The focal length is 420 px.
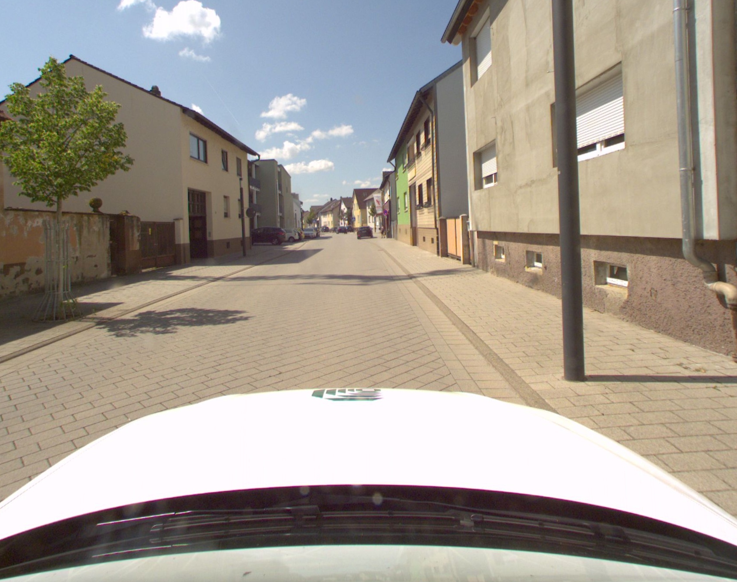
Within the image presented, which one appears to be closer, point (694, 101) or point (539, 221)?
point (694, 101)

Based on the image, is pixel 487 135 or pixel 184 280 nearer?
pixel 487 135

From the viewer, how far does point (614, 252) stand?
611 centimetres

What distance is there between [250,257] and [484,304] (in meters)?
16.8

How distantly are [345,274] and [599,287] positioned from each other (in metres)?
7.49

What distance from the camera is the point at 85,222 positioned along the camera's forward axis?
1220cm

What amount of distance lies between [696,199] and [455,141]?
14.4 metres

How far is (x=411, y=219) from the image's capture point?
27.9 meters

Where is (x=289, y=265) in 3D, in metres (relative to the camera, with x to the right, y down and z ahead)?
(-3.22, -1.02, 16.73)

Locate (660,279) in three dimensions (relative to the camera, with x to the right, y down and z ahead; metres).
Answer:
(3.42, -0.16, 5.27)

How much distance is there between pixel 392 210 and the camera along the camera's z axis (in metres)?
43.6

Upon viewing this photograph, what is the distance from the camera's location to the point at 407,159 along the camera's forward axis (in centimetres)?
2730

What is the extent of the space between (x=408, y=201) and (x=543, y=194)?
2194cm

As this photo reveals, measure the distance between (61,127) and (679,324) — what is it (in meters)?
9.88

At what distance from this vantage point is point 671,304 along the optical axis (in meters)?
5.17

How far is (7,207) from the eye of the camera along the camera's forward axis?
30.2ft

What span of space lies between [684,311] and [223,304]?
24.0ft

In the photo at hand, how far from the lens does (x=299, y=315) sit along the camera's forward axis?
7133 millimetres

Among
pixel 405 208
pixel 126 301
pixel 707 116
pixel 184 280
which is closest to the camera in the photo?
pixel 707 116

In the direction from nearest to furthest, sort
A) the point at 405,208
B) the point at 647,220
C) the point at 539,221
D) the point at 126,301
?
the point at 647,220
the point at 539,221
the point at 126,301
the point at 405,208

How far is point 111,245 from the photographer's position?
14.1 meters

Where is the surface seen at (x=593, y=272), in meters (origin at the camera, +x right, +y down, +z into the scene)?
(3.42, -0.31, 6.74)
